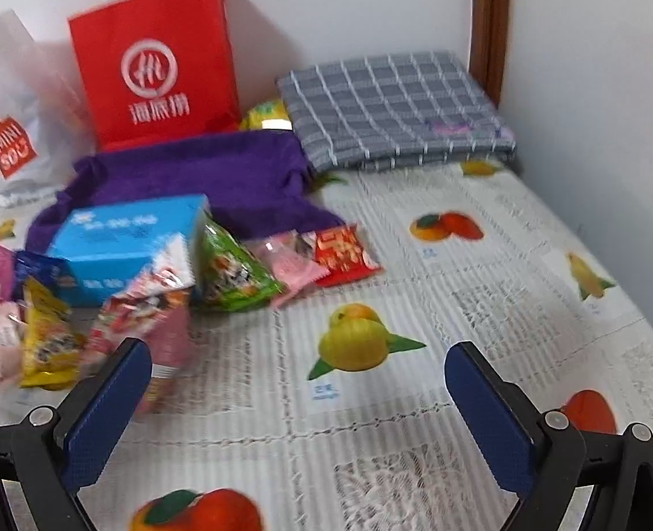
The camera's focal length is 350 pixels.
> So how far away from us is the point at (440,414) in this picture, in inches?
8.4 inches
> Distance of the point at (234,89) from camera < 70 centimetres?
yep
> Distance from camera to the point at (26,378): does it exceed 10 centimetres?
yep
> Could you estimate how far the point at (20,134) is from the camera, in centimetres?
36.8 centimetres
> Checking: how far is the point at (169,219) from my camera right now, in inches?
11.0 inches
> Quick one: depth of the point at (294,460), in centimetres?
19.4 centimetres
